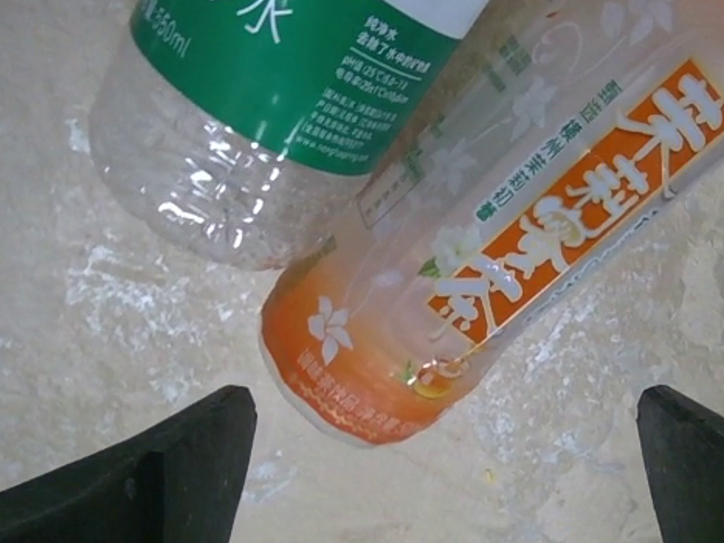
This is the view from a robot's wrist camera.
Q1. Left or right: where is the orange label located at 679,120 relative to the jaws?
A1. Right.

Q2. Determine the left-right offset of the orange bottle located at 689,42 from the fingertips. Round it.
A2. Right 5 centimetres.

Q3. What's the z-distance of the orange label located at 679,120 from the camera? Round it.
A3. 14 centimetres.

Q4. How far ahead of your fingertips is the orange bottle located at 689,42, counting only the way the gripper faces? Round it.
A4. 5 centimetres.

